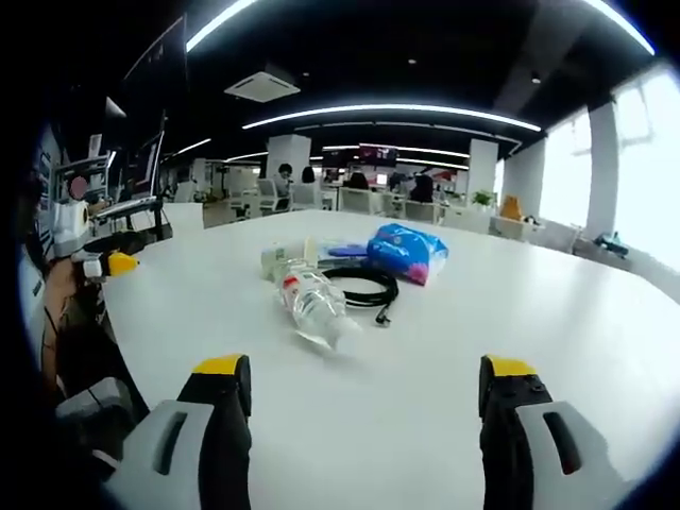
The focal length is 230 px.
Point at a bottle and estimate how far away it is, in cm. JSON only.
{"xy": [315, 303], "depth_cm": 22.4}
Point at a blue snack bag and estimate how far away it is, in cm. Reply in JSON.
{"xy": [414, 254], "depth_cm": 40.6}
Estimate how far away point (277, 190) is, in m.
3.892
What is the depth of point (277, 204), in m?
3.881
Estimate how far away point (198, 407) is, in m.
0.050
